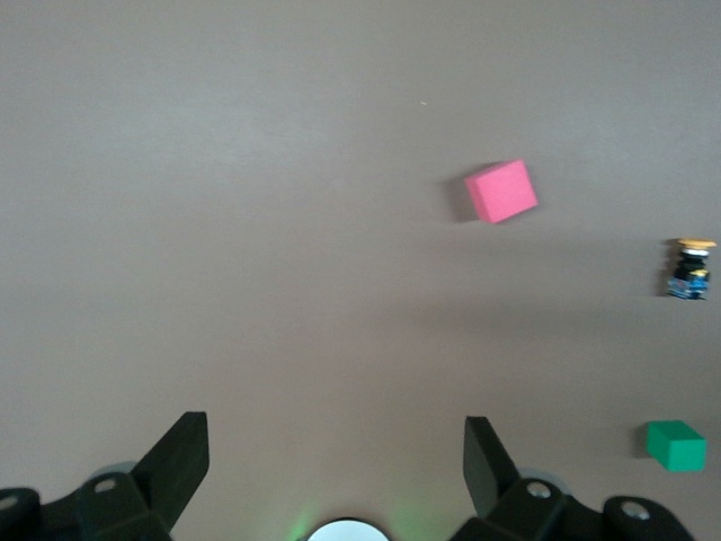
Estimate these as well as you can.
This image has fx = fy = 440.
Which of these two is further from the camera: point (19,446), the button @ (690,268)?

Point (19,446) sits farther back.

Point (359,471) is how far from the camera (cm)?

Around 67.8cm.

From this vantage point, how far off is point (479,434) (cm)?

About 13.6cm.

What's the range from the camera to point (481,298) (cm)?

Roughly 61.7cm.

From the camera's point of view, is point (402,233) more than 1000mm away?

No

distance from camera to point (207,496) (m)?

I'd say 0.691m.

